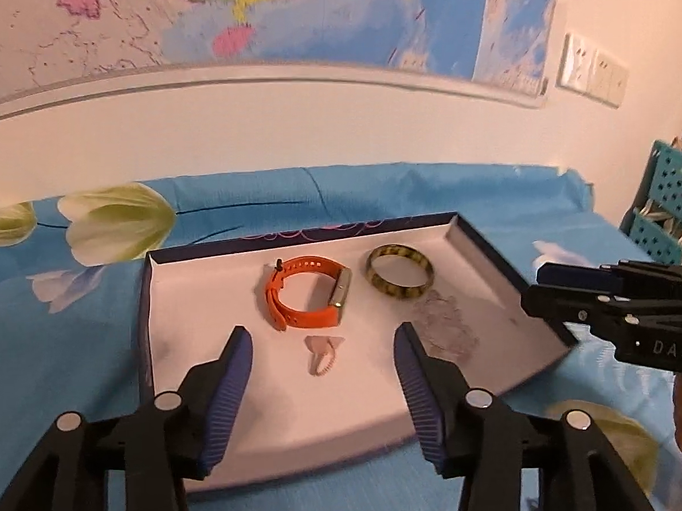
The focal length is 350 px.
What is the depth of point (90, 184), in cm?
29.6
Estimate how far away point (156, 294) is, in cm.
25.0
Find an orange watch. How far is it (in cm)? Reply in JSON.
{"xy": [311, 264], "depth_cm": 28.9}
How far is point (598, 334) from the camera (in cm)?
13.0
